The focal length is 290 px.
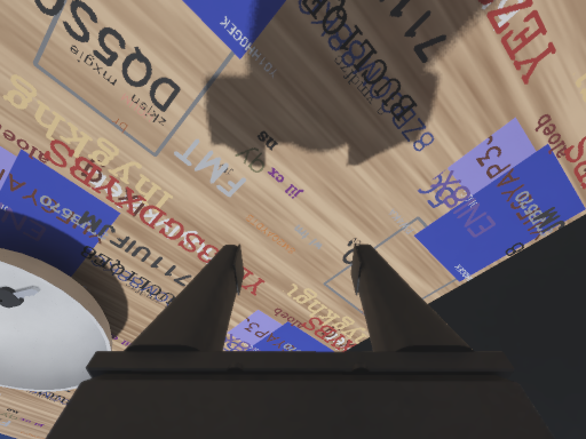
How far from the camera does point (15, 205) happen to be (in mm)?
216

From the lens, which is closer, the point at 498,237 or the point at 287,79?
the point at 287,79

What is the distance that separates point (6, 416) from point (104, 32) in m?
0.502

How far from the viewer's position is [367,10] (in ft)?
0.506

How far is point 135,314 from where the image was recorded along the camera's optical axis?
0.915 ft

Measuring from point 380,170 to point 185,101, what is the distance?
5.21 inches

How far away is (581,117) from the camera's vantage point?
7.18 inches

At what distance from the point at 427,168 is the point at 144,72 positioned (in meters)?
0.187

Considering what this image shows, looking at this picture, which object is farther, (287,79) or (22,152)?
(22,152)

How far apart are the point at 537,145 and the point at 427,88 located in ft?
0.285

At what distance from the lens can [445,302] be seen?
1542 mm

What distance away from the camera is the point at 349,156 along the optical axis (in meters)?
0.196

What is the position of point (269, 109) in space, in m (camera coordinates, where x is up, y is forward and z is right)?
(0.068, 0.180, -0.014)

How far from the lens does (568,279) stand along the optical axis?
1.455 m

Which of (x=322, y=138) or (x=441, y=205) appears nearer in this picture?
(x=322, y=138)

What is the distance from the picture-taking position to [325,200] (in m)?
0.214

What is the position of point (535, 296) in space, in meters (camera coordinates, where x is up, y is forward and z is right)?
(-0.399, 1.519, 1.249)
